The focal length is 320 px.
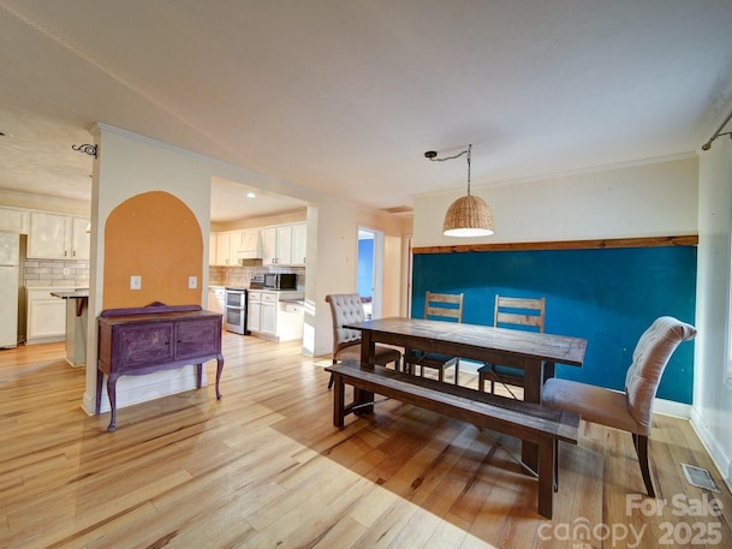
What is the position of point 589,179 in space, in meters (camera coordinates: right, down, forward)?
(2.35, -1.00, 3.32)

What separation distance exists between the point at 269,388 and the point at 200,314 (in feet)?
3.39

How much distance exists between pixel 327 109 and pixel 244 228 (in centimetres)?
510

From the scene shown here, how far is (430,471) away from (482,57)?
242 centimetres

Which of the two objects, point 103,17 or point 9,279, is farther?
point 9,279

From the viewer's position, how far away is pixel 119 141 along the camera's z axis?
2.64 metres

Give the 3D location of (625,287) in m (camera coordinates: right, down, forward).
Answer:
(2.56, 0.13, 3.11)

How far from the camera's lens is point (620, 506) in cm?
170

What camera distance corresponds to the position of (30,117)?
245cm

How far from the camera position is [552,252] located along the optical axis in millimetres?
3501

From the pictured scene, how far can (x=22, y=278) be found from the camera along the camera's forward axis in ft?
16.0

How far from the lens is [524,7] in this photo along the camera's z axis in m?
1.38

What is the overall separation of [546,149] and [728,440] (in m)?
2.43

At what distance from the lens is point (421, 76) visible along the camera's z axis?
6.09 feet

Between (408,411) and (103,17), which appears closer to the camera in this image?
(103,17)

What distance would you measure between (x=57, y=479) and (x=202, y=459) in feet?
2.46

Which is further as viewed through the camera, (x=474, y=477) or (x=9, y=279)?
(x=9, y=279)

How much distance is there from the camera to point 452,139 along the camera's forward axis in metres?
2.69

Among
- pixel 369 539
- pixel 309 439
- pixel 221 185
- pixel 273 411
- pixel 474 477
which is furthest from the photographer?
pixel 221 185

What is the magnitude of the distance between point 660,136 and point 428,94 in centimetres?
203

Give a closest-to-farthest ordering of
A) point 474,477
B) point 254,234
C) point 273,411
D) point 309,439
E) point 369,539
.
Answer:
point 369,539, point 474,477, point 309,439, point 273,411, point 254,234

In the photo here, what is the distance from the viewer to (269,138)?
2731 millimetres

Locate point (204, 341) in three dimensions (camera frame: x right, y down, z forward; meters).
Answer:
(-1.49, 0.62, 2.90)
